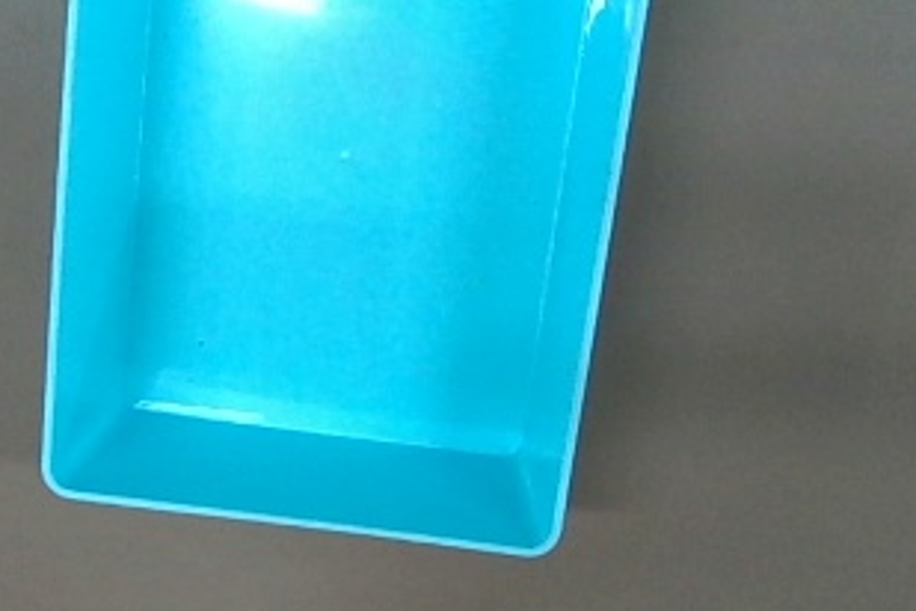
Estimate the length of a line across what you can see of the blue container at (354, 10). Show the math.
Real size ≈ 24.6 cm
Edge pixels: (62, 131), (616, 192)
Size in the image = √((616 - 62)² + (192 - 131)²) = 557 px
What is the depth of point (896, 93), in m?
0.577
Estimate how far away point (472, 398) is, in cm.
61.9
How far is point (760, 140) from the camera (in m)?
0.584
